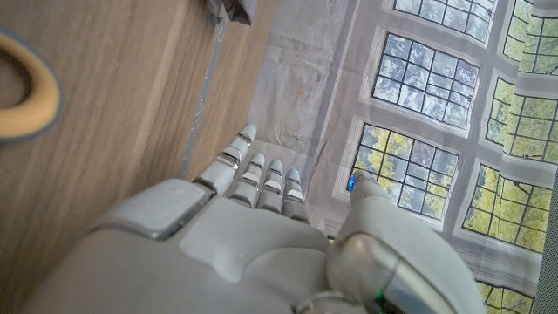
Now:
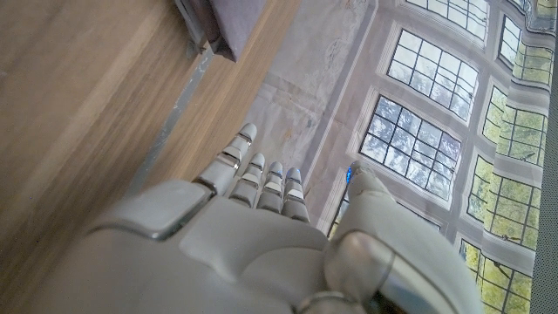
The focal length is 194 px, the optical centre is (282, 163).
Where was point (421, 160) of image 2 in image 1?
[437, 93]
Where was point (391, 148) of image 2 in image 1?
[404, 87]
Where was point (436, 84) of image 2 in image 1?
[449, 7]
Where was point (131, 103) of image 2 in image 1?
[179, 78]
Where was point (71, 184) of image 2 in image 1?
[154, 147]
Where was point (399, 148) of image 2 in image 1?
[413, 85]
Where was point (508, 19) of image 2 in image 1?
out of view
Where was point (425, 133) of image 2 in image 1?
[440, 64]
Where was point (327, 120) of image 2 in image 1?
[336, 71]
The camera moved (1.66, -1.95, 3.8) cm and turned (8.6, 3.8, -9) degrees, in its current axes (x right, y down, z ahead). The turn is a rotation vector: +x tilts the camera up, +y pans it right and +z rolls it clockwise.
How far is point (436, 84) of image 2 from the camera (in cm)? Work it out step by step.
In image 1: (449, 7)
Lens distortion: small, but non-square pixels can throw off triangulation
Depth by eye ≈ 54.5 cm
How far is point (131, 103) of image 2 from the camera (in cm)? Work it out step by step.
In image 1: (179, 78)
Lens distortion: small, but non-square pixels can throw off triangulation
Depth by eye ≈ 14.6 cm
